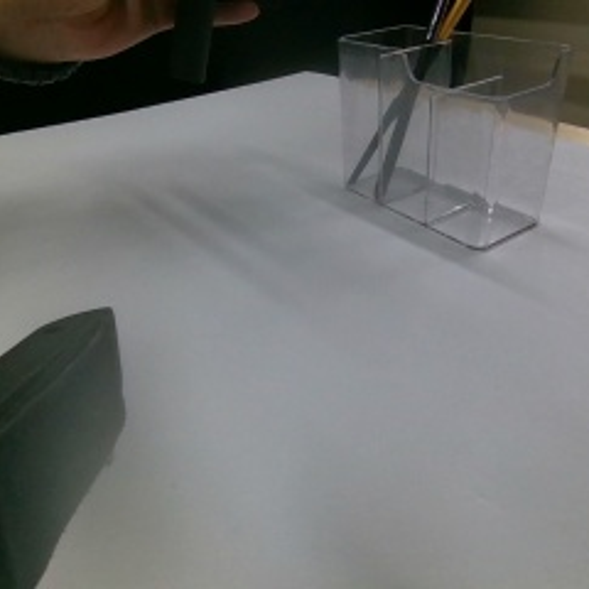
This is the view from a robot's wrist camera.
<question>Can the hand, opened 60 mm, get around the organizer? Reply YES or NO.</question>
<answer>NO</answer>
